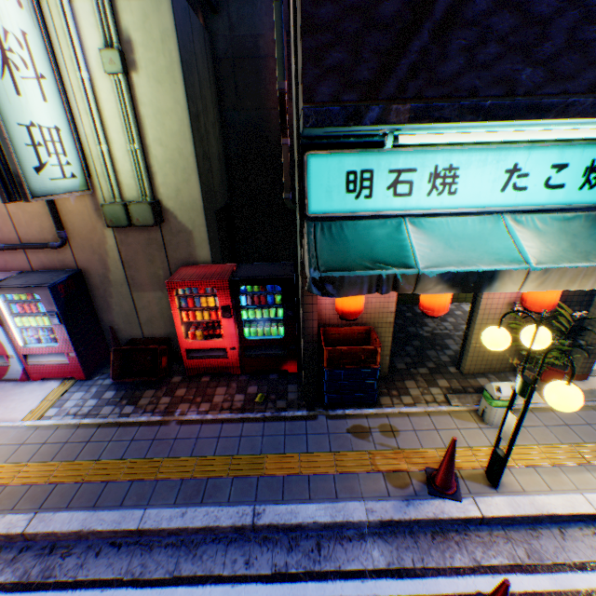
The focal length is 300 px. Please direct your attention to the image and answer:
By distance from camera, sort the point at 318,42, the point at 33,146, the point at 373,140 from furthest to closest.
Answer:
the point at 33,146
the point at 373,140
the point at 318,42

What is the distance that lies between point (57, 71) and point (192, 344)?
4.88 metres

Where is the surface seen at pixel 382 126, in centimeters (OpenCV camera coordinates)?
(73, -149, 258)

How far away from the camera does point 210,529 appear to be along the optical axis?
11.8ft

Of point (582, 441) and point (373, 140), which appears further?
point (582, 441)

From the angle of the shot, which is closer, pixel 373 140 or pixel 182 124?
pixel 373 140

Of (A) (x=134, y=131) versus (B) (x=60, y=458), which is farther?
(A) (x=134, y=131)

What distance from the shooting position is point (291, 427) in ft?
15.9

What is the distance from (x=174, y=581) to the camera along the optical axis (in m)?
3.27

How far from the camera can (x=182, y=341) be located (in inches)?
226

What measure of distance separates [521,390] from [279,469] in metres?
3.18

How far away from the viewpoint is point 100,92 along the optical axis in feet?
15.9

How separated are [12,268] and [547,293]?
31.7 ft

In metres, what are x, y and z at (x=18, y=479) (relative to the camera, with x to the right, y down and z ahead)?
(-3.92, 2.54, 4.18)

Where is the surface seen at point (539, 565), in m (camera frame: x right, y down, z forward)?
(2.67, 2.96, 3.29)

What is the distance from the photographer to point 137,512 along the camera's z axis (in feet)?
12.2

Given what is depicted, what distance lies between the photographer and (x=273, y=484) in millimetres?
3996

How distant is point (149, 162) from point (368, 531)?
21.4 ft

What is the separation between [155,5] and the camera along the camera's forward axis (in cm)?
441

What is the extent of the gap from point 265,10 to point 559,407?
863 centimetres

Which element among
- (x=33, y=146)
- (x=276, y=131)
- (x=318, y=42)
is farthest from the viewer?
(x=276, y=131)

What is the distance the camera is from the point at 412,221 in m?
3.86

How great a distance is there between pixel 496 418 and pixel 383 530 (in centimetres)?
251
